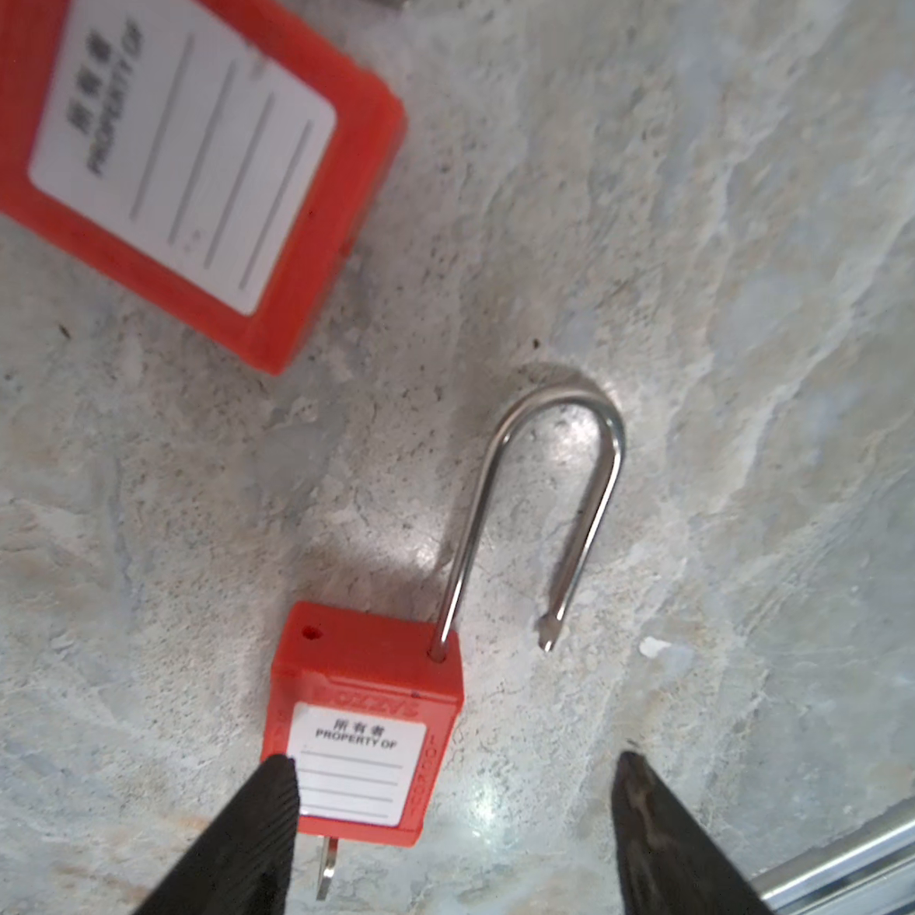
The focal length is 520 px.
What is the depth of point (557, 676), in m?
0.131
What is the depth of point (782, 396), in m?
0.102
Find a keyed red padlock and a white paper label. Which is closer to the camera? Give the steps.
Keyed red padlock: at (368, 673), depth: about 10.4 cm
White paper label: at (186, 135), depth: about 6.5 cm
Depths: 6.5 < 10.4
Answer: white paper label
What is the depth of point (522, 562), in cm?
11.7
